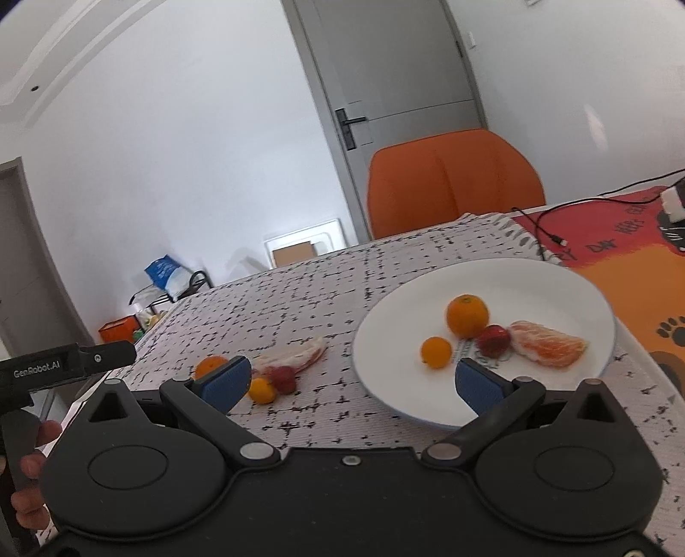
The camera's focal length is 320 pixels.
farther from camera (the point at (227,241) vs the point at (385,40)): The point at (227,241)
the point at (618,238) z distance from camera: 0.33 meters
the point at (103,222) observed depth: 1.80 meters
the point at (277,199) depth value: 1.73 meters
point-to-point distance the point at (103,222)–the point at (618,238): 2.67 meters
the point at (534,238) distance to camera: 0.36 meters
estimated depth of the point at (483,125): 1.49 meters
